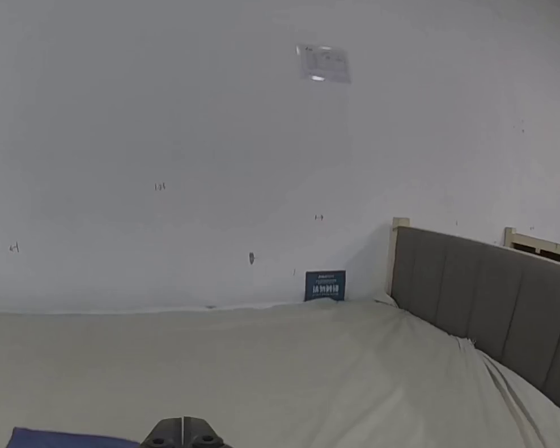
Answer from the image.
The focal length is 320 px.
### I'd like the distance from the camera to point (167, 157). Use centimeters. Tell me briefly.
Point (167, 157) appears at a camera distance of 114.3cm.

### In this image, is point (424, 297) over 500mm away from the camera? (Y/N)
Y

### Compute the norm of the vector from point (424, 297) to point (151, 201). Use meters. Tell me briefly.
The actual distance between point (424, 297) and point (151, 201) is close to 1.042m.

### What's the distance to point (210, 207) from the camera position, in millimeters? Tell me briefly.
The camera sees point (210, 207) at a depth of 1192mm.

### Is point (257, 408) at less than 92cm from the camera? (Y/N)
Y

